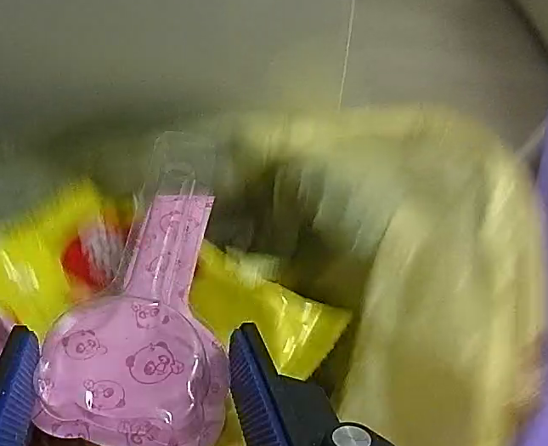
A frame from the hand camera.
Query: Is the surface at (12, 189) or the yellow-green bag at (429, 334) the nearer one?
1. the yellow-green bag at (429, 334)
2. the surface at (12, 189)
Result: 1. the yellow-green bag at (429, 334)
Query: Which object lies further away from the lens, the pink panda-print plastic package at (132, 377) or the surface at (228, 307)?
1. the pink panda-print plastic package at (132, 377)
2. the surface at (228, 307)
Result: 2. the surface at (228, 307)
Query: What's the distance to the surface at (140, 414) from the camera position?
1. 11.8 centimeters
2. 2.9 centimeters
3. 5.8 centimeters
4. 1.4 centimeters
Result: 1. 11.8 centimeters
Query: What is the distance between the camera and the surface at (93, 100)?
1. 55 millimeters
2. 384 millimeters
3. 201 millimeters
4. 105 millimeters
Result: 3. 201 millimeters
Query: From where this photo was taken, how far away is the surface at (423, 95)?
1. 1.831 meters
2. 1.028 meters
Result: 2. 1.028 meters
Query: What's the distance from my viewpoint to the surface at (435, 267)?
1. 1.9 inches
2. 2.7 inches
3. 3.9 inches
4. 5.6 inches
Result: 4. 5.6 inches
